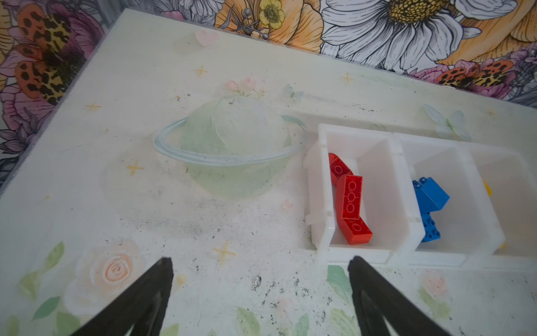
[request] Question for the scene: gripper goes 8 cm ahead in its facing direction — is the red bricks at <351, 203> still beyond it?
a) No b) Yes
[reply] b
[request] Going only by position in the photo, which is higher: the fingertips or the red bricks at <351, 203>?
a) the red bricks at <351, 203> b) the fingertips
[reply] a
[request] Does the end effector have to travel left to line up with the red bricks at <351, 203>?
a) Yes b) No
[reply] b
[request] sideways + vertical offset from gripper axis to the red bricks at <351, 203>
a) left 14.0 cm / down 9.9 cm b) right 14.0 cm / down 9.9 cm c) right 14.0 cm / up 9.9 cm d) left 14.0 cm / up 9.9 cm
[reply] b
